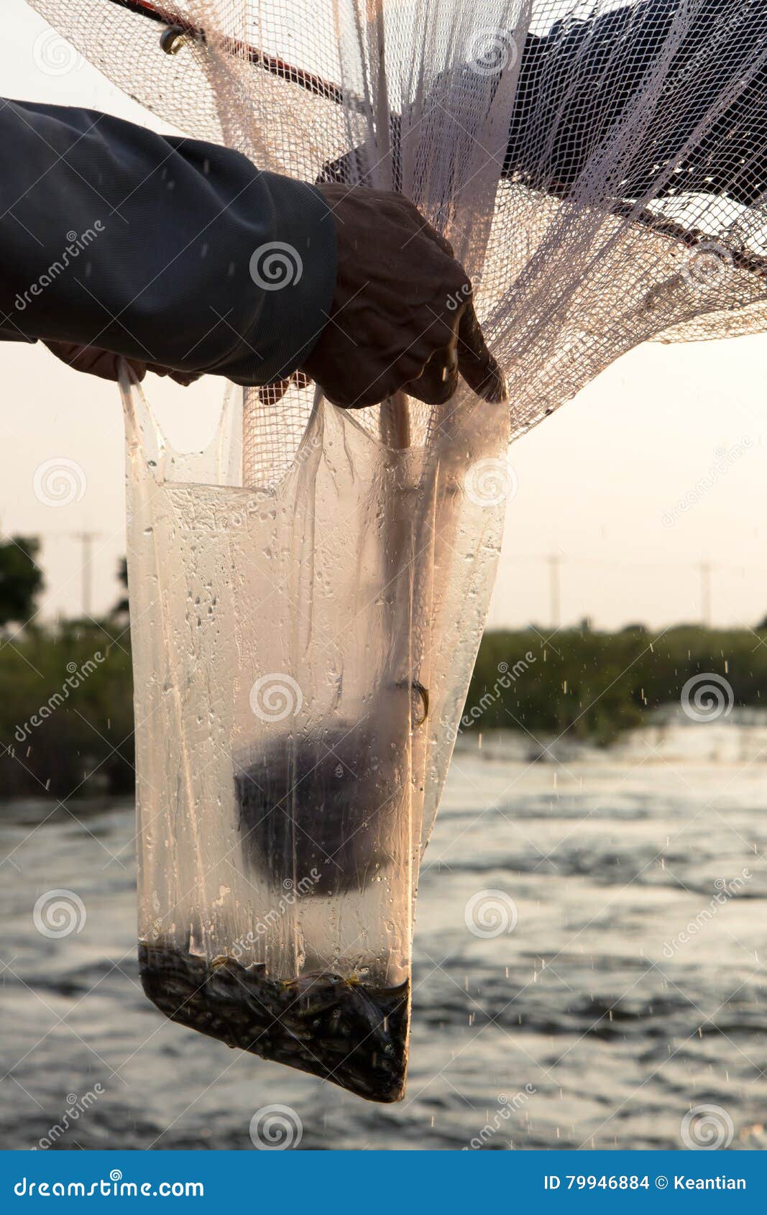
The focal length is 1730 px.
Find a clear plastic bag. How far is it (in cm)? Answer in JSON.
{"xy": [302, 720], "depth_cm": 88.8}
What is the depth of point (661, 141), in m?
0.955
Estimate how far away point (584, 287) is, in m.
0.965
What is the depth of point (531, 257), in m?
0.953
